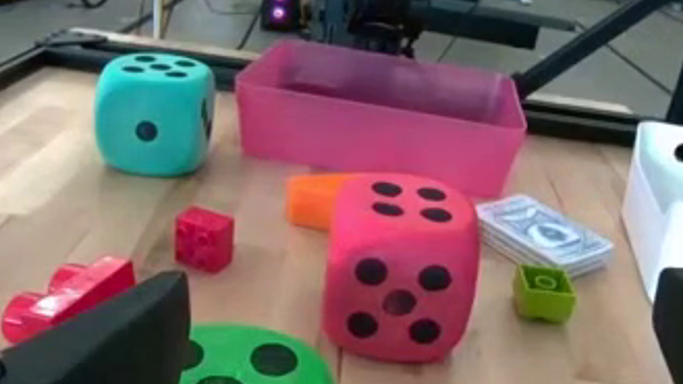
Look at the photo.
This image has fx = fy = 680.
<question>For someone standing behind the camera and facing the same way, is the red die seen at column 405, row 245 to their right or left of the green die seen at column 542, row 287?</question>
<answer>left</answer>
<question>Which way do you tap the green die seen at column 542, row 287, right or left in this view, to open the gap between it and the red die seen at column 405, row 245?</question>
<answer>right</answer>
